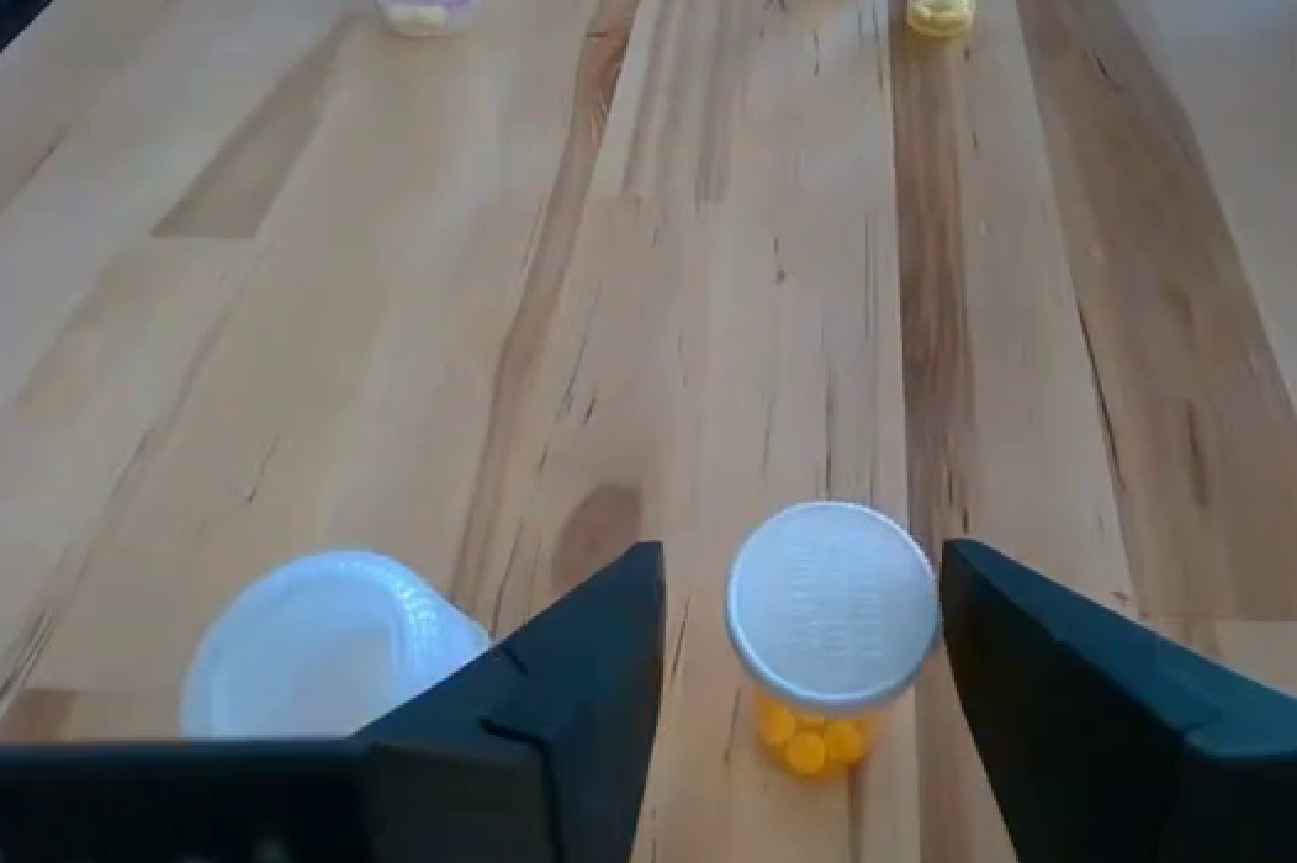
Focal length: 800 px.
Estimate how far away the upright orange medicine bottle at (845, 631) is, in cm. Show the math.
Physical size ≈ 2.4 cm
Opposite edges: (740, 661), (937, 606)
Size in pixels = √((937 − 740)² + (661 − 606)²) = 205 px
Distance = focal length × physical size / size in pixels = 800 × 2.4 / 205 = 9.4 cm
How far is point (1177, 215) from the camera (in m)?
0.214
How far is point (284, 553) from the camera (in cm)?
17.0
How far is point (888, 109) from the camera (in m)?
0.244
